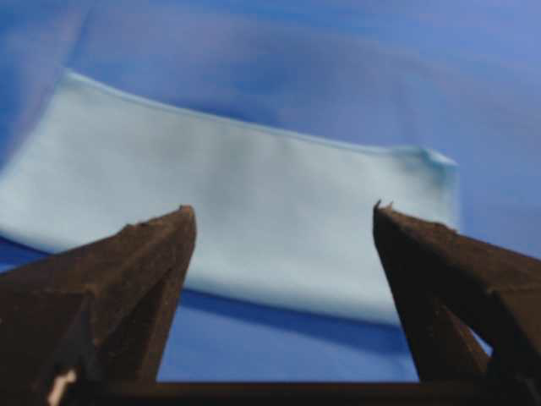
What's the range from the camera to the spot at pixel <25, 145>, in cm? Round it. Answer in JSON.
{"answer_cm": 38}
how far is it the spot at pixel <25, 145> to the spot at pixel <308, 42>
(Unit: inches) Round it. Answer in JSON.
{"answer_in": 10}
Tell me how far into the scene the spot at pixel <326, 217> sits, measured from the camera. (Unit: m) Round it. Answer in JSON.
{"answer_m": 0.36}
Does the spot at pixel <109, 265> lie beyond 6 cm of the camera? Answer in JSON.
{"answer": true}
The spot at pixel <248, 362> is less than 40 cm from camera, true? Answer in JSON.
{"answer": true}
